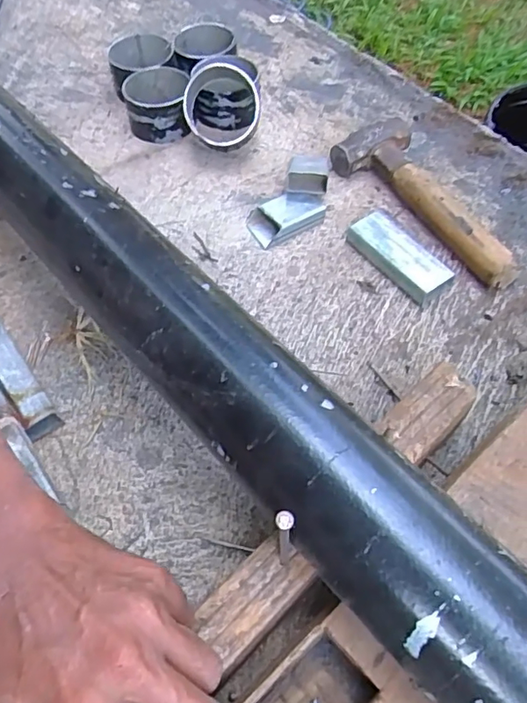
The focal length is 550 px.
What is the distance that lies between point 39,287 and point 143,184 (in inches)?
6.02

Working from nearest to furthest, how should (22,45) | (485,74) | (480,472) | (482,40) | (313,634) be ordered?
(313,634)
(480,472)
(22,45)
(485,74)
(482,40)

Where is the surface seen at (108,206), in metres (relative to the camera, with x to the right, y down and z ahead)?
(-0.104, -0.097, 0.368)

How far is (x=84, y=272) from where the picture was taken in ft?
1.139

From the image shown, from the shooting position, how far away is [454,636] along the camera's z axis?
0.739 feet

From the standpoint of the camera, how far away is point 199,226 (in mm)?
528

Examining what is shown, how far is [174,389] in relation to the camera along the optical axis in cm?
30.9

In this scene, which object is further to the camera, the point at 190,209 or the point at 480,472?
the point at 190,209

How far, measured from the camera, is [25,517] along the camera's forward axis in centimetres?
25.7

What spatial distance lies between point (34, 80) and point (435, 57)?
1.061m

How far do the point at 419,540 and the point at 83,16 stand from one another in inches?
31.57

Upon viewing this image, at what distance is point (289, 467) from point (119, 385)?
0.212m

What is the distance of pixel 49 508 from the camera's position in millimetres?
268

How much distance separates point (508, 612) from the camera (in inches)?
8.82

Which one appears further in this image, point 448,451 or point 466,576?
point 448,451

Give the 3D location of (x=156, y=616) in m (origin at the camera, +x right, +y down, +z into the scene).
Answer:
(-0.046, 0.115, 0.239)

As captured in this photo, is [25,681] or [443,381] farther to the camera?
[443,381]

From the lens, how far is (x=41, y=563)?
249 millimetres

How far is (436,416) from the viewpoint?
0.357 m

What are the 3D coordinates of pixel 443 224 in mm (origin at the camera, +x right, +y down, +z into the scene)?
(162, -114, 494)

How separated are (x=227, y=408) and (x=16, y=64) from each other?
24.36 inches

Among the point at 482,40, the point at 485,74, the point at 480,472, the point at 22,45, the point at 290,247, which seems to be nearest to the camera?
the point at 480,472

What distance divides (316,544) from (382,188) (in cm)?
39.2
